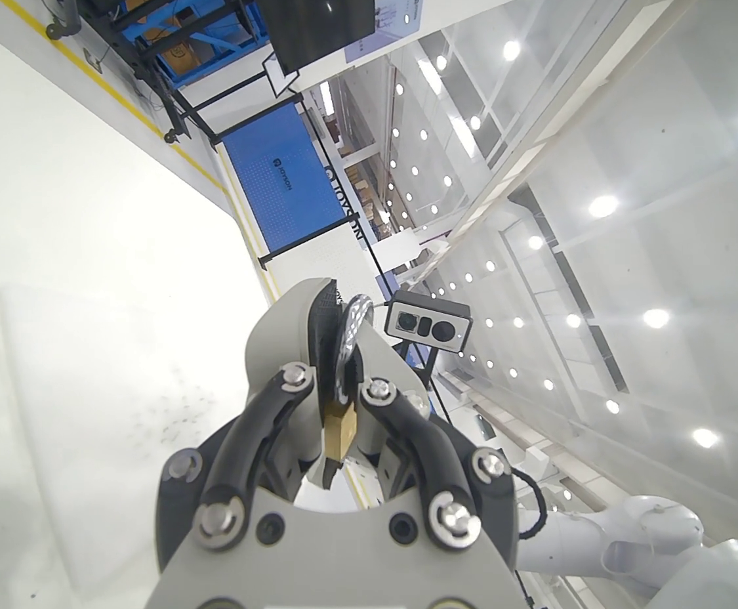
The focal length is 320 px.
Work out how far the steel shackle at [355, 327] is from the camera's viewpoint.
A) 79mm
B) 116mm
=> B) 116mm
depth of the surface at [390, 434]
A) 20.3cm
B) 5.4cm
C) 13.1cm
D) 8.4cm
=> D) 8.4cm
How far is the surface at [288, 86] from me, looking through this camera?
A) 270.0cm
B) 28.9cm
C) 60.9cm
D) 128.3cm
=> A) 270.0cm
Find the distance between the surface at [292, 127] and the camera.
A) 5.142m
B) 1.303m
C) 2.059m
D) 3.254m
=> D) 3.254m
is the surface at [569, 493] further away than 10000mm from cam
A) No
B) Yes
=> A) No
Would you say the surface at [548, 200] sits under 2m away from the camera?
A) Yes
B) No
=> B) No
